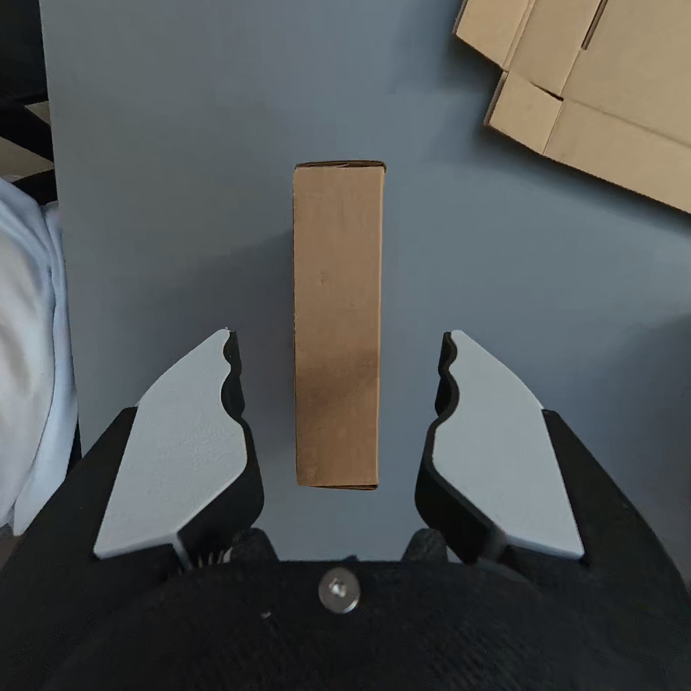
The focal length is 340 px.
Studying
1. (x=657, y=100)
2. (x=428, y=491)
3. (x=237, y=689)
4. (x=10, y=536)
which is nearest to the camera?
(x=237, y=689)

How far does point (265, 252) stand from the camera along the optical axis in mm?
260

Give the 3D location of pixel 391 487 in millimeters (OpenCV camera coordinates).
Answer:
(38, 116, 278)

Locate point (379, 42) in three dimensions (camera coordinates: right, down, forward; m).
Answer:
(0.023, -0.208, 0.240)

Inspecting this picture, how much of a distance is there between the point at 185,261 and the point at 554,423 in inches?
10.34

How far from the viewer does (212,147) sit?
9.94 inches

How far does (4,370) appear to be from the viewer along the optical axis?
276mm

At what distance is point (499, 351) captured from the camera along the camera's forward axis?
0.261 m

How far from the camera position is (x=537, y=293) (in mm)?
255

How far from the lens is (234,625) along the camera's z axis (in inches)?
1.79

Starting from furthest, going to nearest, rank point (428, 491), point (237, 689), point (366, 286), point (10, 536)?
1. point (10, 536)
2. point (366, 286)
3. point (428, 491)
4. point (237, 689)

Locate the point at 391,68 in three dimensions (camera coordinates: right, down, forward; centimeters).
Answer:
(3.2, -19.2, 24.2)

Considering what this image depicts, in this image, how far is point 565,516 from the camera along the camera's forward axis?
64mm

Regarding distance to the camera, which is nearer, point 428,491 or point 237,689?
point 237,689

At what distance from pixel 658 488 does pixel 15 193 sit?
63.7 centimetres

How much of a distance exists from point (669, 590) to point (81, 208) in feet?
1.171

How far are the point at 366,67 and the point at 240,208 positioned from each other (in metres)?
0.131

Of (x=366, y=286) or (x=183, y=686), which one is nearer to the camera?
(x=183, y=686)

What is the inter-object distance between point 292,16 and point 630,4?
218mm

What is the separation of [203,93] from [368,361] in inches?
9.32

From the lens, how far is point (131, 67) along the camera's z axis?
0.248 m

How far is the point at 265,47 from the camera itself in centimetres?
24.3

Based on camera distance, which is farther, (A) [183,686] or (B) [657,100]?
(B) [657,100]
